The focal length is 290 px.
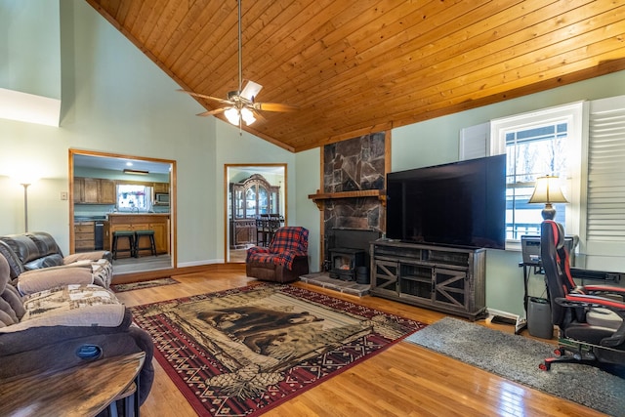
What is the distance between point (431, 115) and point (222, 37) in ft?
10.3

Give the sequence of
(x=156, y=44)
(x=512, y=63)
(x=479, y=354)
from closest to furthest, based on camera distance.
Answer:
(x=479, y=354), (x=512, y=63), (x=156, y=44)

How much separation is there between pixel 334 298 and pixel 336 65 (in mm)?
3141

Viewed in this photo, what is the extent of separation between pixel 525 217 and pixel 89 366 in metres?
4.01

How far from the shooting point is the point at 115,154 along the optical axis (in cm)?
507

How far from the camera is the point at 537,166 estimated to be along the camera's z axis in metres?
3.23

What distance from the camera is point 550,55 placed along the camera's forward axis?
2.78 metres

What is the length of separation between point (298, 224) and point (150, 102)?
3674mm

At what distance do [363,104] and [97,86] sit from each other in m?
4.43

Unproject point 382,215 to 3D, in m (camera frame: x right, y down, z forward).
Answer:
(1.13, 0.11, 4.74)

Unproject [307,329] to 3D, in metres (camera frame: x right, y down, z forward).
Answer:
(-0.06, 1.26, 3.04)

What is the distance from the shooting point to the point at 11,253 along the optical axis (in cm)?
285

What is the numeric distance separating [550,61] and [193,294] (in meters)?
5.14

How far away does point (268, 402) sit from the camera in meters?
1.89

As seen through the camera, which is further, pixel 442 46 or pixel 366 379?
pixel 442 46

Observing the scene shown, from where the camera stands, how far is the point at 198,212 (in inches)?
236

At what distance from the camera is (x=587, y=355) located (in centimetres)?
219

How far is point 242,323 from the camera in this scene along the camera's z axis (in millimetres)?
3189

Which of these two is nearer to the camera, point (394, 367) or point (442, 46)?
point (394, 367)

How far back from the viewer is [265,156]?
6297 mm

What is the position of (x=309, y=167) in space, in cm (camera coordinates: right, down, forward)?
(-7, -85, 604)

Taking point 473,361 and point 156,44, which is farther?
point 156,44

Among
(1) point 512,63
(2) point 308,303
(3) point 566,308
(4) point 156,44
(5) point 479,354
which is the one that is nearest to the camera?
(3) point 566,308
